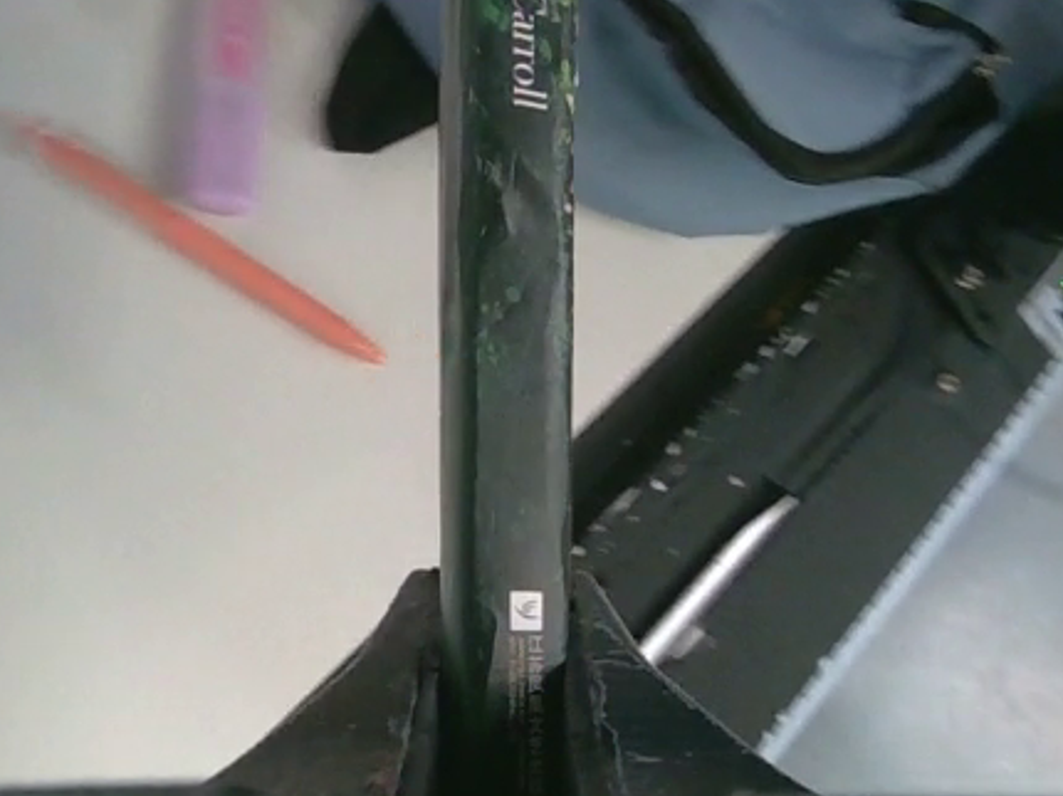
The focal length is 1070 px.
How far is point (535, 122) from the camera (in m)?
0.110
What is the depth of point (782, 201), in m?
0.419
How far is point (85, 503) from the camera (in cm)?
35.1
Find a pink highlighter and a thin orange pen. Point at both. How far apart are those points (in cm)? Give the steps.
Pink highlighter: pixel (218, 171), depth ≈ 36.4 cm
Thin orange pen: pixel (80, 166), depth ≈ 35.6 cm
Offset in the image plane ≈ 4.5 cm
Depth offset = 36.4 − 35.6 = 0.8 cm
Total distance = √(offset in the image plane² + depth offset²) = √(4.5² + 0.8²) = 4.6 cm
